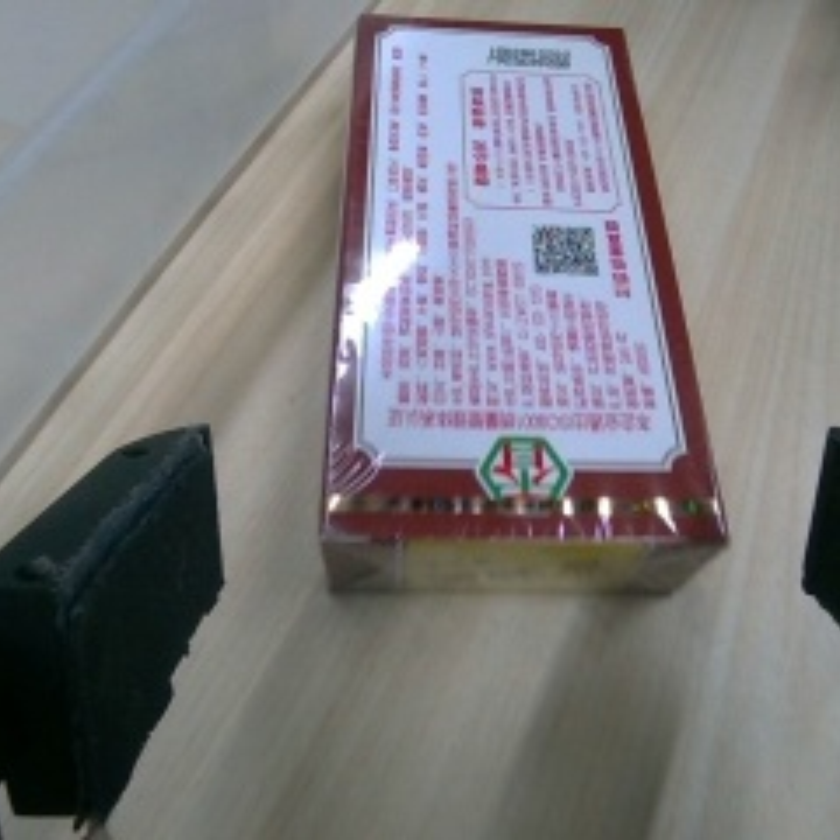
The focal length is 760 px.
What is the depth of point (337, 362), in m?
0.12
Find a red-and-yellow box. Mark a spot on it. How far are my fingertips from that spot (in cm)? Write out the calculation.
Where the fingertips would meet: pixel (513, 471), depth ≈ 11.4 cm
Red-and-yellow box: pixel (512, 299), depth ≈ 12.7 cm
Ahead = object depth - fingertip depth = 12.7 - 11.4 = 1.3 cm
Right of the fingertips ≈ 0.1 cm
Down from the fingertips ≈ -2.8 cm
Distance = √(ahead² + right² + down²) = √(1.3² + 0.1² + (-2.8)²) = 3.1 cm
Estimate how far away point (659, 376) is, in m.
0.12
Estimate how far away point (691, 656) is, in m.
0.13
